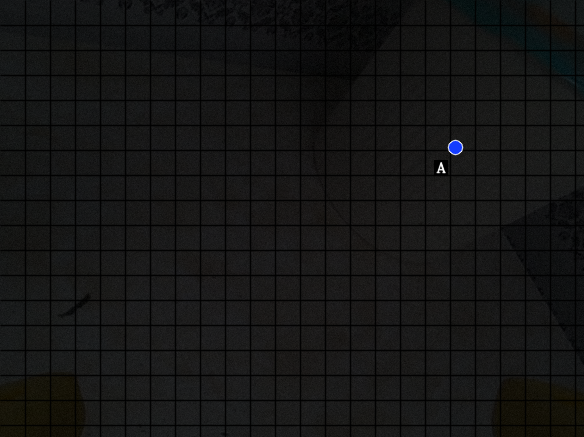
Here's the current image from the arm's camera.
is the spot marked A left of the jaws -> no
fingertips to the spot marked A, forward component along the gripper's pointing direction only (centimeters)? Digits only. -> 31
